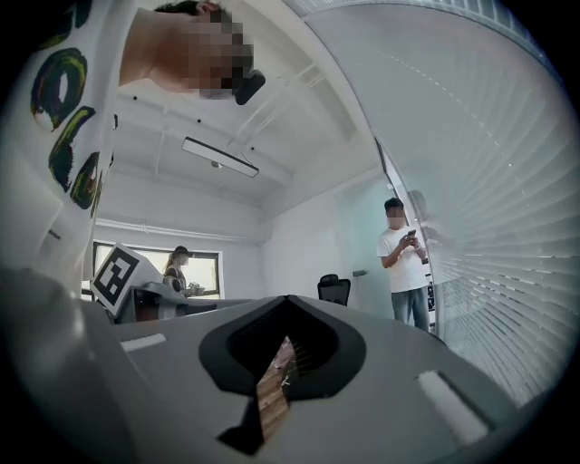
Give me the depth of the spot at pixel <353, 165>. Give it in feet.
Estimated at 7.6 ft.

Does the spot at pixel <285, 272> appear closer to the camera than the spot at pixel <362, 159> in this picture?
no

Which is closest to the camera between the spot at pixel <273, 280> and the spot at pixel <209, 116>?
That's the spot at pixel <209, 116>.

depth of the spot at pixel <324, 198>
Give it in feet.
Roughly 8.6 ft from the viewpoint.

